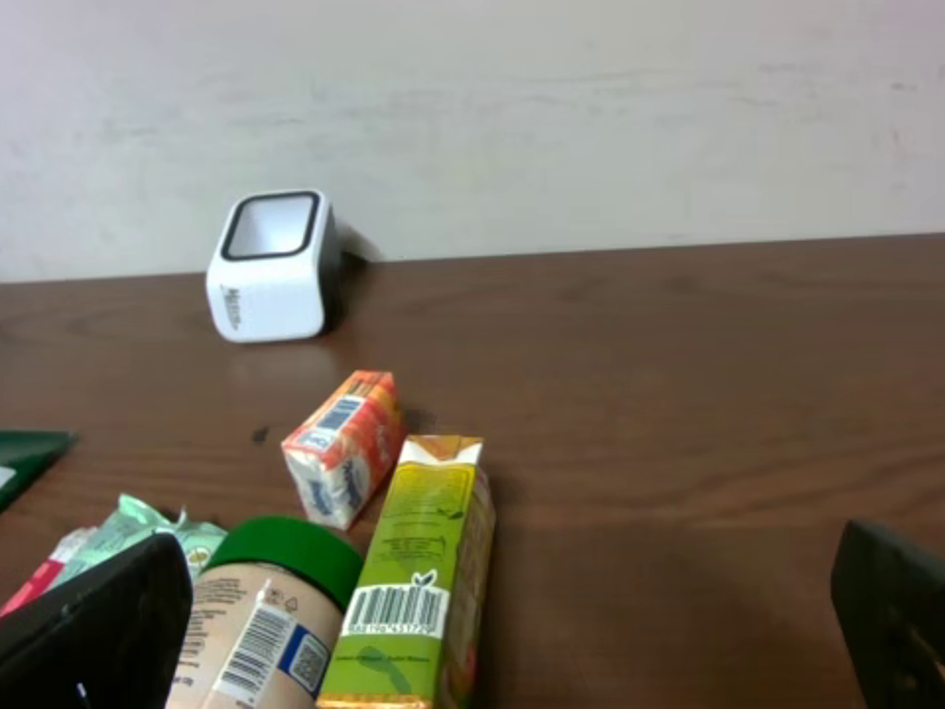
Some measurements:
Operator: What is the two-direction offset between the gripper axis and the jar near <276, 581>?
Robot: Left 3 inches, down 4 inches.
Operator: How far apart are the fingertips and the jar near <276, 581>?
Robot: ~6 inches.
